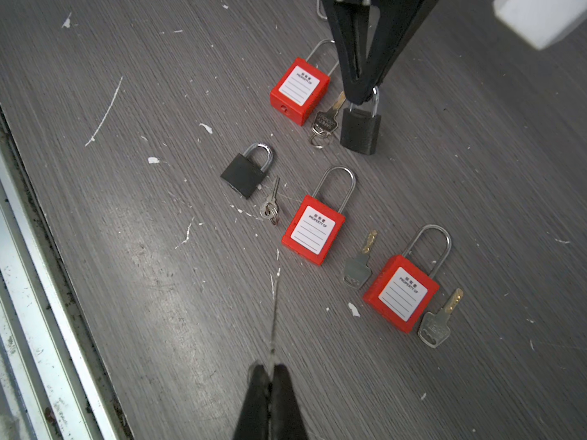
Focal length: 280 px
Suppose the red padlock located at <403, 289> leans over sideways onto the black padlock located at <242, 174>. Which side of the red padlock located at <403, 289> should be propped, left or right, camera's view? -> left
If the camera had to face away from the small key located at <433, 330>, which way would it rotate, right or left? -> left
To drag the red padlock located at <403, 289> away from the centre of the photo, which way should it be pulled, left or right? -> right
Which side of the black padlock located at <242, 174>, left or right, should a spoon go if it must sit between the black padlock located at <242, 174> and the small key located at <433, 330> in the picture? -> right
